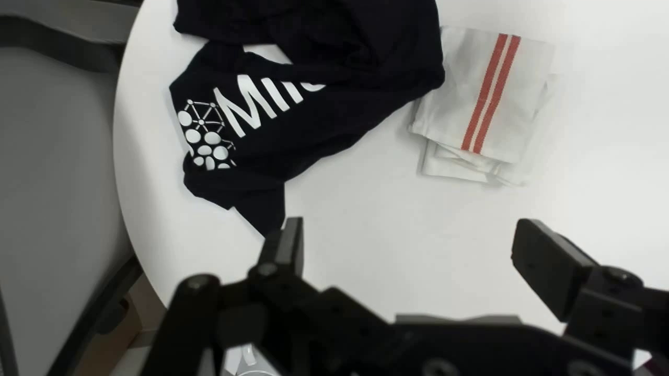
How much farther from the viewer is the spot at x=78, y=304 than the spot at x=288, y=259, in cm? Number only.
36.8

Distance, the spot at x=161, y=130 to the spot at x=107, y=292, in cm? Number only.
25.4

The spot at x=107, y=292 closer than 100 cm to the lens?
Yep

